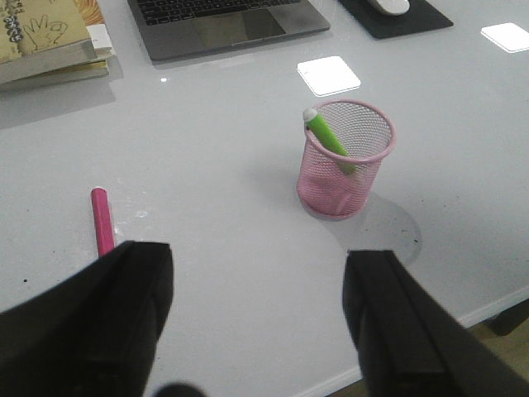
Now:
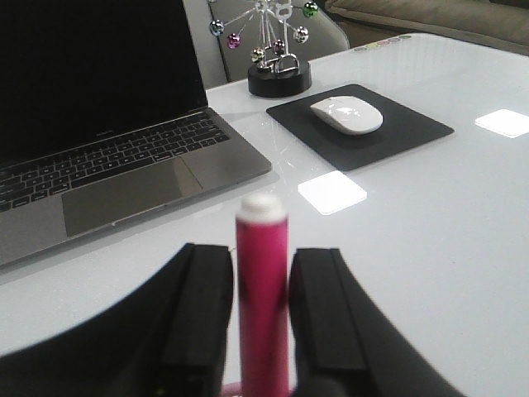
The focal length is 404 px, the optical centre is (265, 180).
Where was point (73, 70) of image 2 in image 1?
out of view
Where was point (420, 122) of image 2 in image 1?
[433, 14]
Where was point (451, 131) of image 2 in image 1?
[451, 24]
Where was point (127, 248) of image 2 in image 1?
[242, 61]
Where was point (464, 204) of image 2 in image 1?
[444, 70]
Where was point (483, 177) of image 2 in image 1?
[461, 57]
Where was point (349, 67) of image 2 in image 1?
out of view
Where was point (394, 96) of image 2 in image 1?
out of view
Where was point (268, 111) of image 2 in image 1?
out of view
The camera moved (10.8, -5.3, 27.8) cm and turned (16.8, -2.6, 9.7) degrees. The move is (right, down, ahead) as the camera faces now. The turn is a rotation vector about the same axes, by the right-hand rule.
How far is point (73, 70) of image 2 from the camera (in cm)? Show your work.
In image 1: out of view, so can't triangulate
Estimated depth ≈ 52.6 cm
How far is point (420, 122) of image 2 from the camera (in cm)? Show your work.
In image 1: (433, 14)
Lens distortion: small
With the camera's turn undone = (433, 14) rotated by (-16.8, 2.6, -9.7) degrees = (421, 114)
Parallax in y = 114 - 122 = -8 px, too small to triangulate
Estimated depth ≈ 52.6 cm
